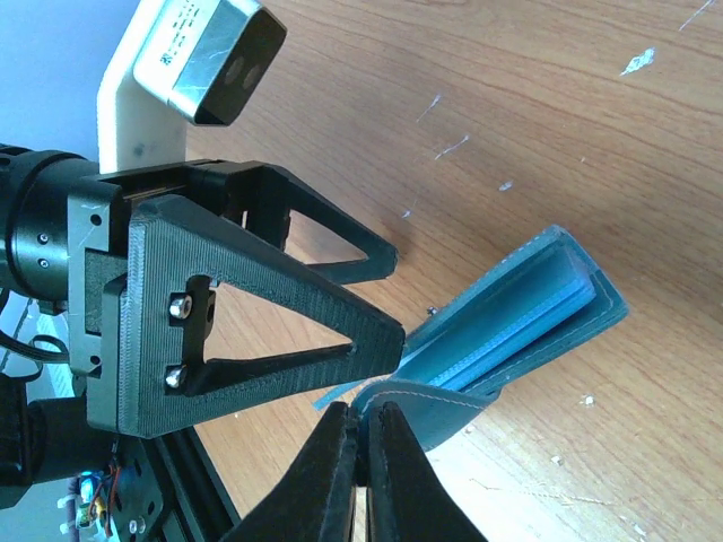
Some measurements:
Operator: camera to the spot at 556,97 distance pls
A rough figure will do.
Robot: 8 inches
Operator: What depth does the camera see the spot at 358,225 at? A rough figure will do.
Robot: 8 inches
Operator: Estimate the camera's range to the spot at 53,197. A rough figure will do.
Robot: 6 inches
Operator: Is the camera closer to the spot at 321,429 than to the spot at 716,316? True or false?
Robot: true
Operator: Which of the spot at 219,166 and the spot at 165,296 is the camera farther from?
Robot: the spot at 219,166
